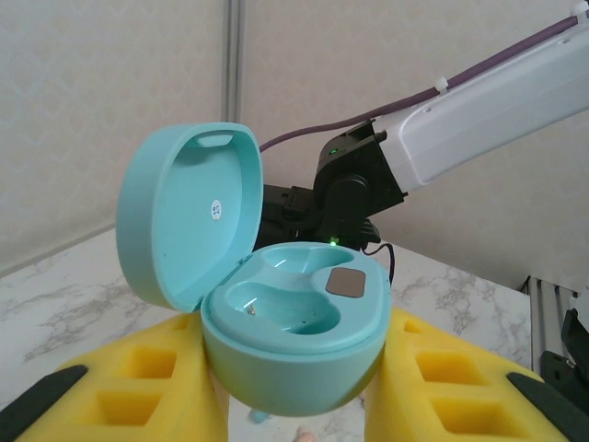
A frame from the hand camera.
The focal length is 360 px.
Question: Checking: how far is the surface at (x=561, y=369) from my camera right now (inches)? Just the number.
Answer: 19.1

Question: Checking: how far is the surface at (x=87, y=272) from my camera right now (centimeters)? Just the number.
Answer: 56.1

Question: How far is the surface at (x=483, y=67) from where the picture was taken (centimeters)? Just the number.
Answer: 26.7

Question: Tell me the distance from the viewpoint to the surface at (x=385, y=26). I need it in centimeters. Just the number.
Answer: 66.8

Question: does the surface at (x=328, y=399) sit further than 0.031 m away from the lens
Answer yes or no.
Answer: yes

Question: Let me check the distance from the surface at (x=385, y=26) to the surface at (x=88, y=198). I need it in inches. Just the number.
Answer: 24.9

